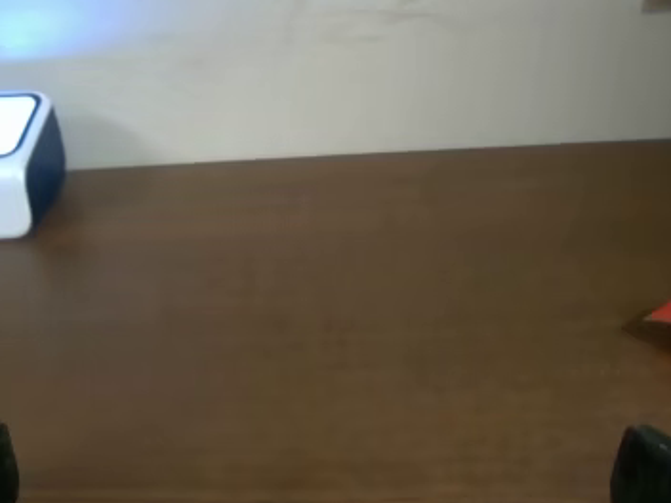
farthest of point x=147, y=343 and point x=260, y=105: point x=260, y=105
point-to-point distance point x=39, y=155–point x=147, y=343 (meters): 0.235
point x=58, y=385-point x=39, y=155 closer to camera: point x=58, y=385
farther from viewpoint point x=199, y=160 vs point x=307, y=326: point x=199, y=160
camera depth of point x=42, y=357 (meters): 0.379
